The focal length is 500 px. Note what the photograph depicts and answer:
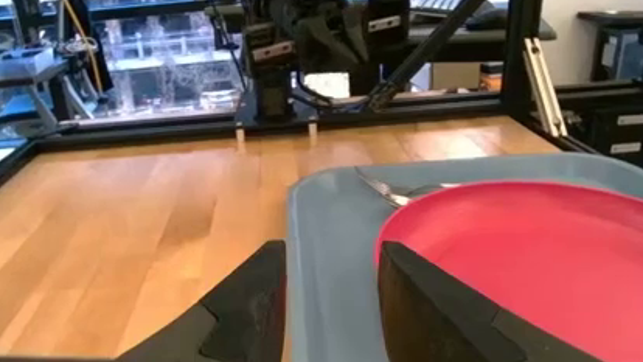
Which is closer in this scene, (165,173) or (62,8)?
(165,173)

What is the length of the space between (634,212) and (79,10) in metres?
2.522

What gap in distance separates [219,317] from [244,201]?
1.595 ft

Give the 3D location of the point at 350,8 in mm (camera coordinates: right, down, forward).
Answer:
(28, -178, 519)

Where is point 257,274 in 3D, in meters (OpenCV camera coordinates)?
(-0.011, 0.016, 0.086)

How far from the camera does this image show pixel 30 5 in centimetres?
274.2

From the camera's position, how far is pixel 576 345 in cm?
31.8

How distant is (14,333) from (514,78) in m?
0.719

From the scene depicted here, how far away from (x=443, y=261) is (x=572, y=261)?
0.098 metres

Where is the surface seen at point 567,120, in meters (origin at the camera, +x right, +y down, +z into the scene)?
(0.384, -0.095, 0.815)

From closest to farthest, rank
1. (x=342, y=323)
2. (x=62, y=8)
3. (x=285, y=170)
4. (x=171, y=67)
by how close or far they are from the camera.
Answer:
(x=342, y=323)
(x=285, y=170)
(x=62, y=8)
(x=171, y=67)

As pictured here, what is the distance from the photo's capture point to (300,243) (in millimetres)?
428

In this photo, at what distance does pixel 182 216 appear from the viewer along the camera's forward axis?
0.519m

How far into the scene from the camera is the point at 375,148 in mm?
685

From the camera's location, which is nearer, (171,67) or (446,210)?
(446,210)

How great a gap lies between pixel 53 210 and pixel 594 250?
0.531 metres

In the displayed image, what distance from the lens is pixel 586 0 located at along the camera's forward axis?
111.17 inches

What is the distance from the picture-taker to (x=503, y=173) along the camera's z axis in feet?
1.845

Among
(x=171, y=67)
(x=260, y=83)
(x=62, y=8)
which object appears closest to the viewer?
(x=260, y=83)

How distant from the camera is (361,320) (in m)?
0.358

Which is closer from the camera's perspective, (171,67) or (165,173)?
(165,173)

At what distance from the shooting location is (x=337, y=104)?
2.623 ft

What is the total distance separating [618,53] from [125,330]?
10.099 feet
